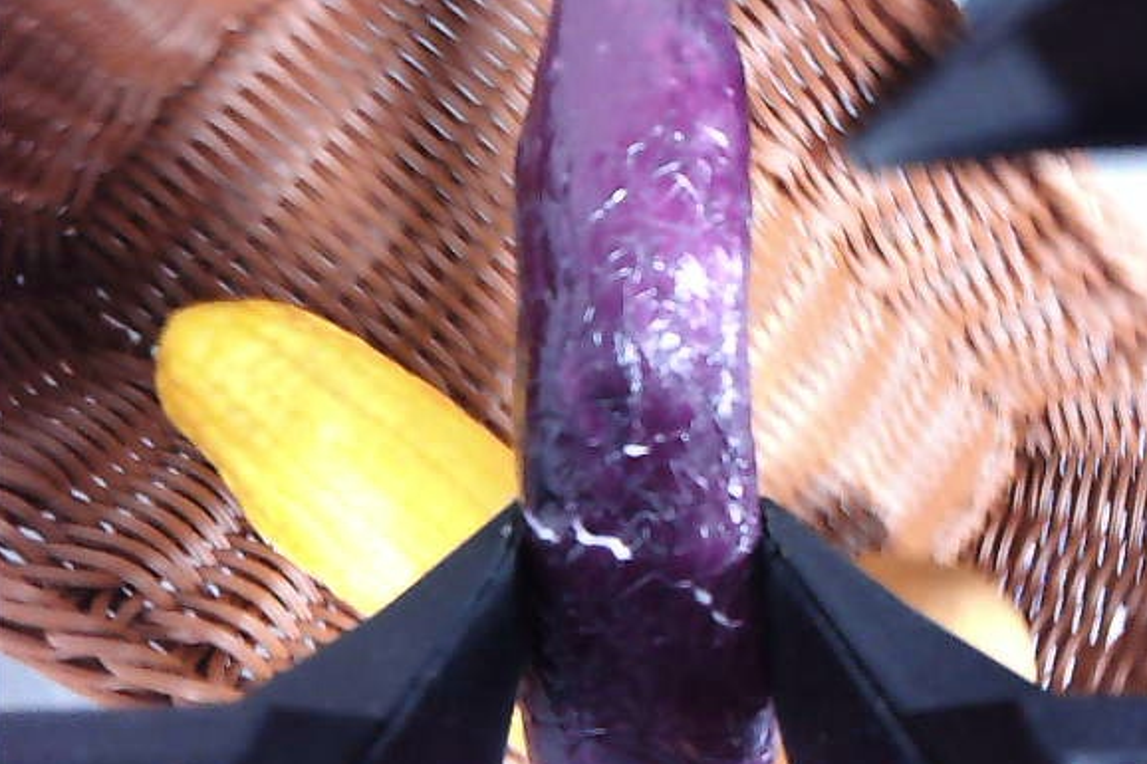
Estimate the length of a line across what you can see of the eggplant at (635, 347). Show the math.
Physical size ≈ 2.9 cm
Endpoints: (518, 350), (746, 345)
Size in the image = √((746 − 518)² + (350 − 345)²) = 228 px
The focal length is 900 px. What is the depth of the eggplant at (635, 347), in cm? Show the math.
Distance = focal length × physical size / size in the image = 900 × 2.9 / 228 = 11.4 cm
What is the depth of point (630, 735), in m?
0.11
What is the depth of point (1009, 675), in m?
0.08
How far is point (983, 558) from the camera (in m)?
0.28
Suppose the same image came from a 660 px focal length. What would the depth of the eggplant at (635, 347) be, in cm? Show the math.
Distance = focal length × physical size / size in the image = 660 × 2.9 / 228 = 8.4 cm
